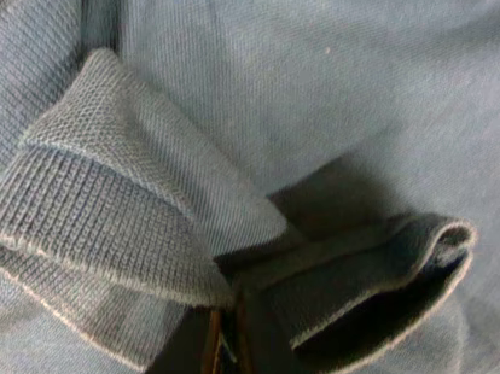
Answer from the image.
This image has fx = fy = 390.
Query: How far laterally do the gripper fingers have to travel to be aligned with the ribbed collar at pixel <88, 211>? Report lengths in cm. Use a full sentence.
Result: Compared with the fingertips, the ribbed collar at pixel <88, 211> sits off to the side by 3.0 centimeters left.
Query: Estimate the distance from the camera to the ribbed collar at pixel <88, 211>. Report lengths in cm. Use a full sentence.
Result: The camera is separated from the ribbed collar at pixel <88, 211> by 8.5 centimeters.
Query: For pointing straight at the ribbed collar at pixel <88, 211>, is the needed shift up or down in the camera frame? Use a full sentence.
Result: To be aimed dead at the ribbed collar at pixel <88, 211>, I should move in my camera view up.
